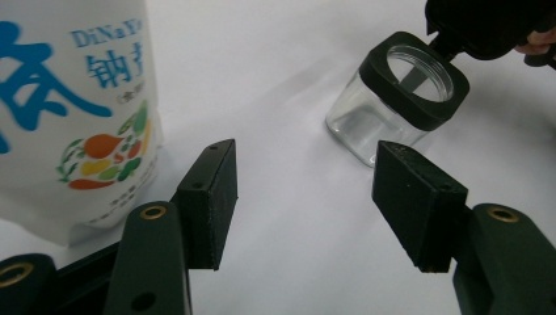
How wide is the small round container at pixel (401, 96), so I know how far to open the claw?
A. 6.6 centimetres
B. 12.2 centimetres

A.

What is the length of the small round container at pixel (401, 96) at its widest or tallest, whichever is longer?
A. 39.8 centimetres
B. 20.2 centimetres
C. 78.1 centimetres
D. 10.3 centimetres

D.

